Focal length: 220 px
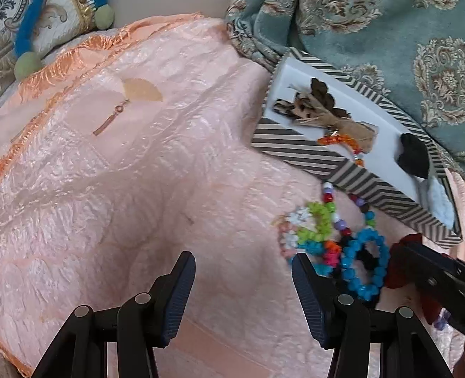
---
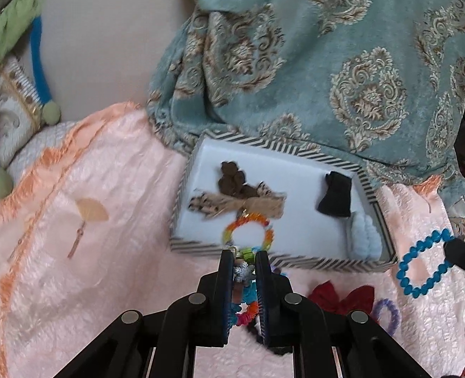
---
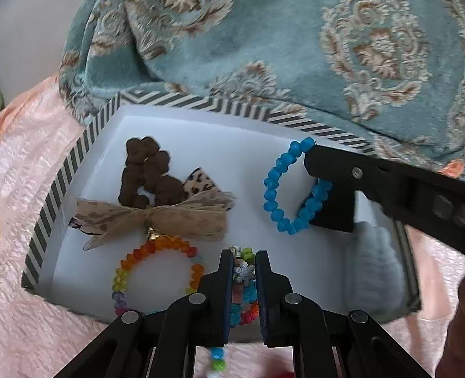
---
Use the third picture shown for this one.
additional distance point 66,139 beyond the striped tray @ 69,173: 0.06 m
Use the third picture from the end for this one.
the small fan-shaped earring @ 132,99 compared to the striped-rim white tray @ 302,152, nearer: the striped-rim white tray
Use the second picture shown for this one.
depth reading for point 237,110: 0.44 m
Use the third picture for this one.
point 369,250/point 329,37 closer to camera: point 369,250
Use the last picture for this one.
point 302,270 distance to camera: 0.17 m
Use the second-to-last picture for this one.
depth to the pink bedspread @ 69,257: 0.22 m
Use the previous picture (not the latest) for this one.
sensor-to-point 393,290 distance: 0.25 m
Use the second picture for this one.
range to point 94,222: 0.27 m
